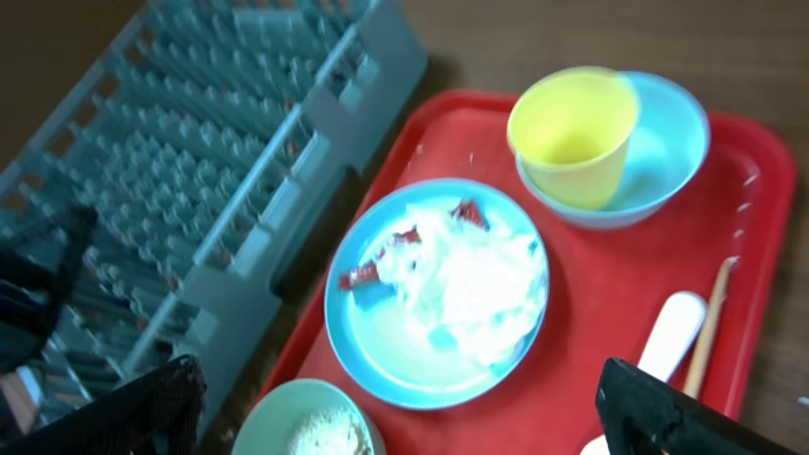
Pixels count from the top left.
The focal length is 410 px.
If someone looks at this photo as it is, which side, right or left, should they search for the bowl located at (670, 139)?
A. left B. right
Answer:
B
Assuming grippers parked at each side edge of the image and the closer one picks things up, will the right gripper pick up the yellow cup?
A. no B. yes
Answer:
B
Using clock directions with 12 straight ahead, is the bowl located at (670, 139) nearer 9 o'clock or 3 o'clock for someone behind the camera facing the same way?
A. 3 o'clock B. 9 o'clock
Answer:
A
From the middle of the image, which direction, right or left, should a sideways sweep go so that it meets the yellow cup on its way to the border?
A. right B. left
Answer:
A
